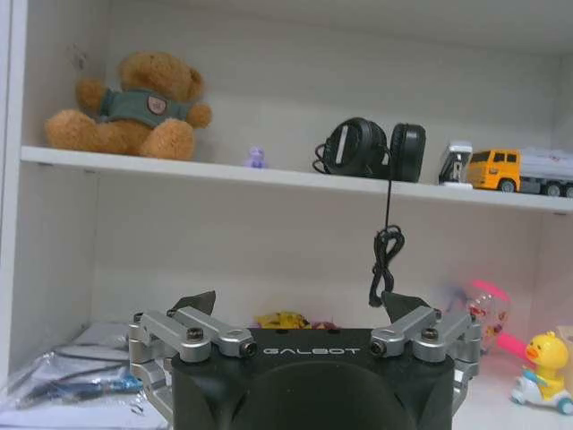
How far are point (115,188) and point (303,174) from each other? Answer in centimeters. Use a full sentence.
The straight-line distance between point (115,188) and point (303,174) is 42.0 cm.
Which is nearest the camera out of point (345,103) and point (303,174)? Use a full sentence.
Between point (345,103) and point (303,174), the one that comes first in depth is point (303,174).
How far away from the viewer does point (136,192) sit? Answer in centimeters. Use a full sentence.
In this image, the depth of point (136,192) is roughly 70.3 cm.
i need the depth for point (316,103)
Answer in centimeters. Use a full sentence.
The distance between the lens and point (316,103) is 71.7 cm.
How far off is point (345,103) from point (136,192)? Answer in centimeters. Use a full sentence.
The direct distance between point (136,192) and point (345,103) works out to 46.0 cm.
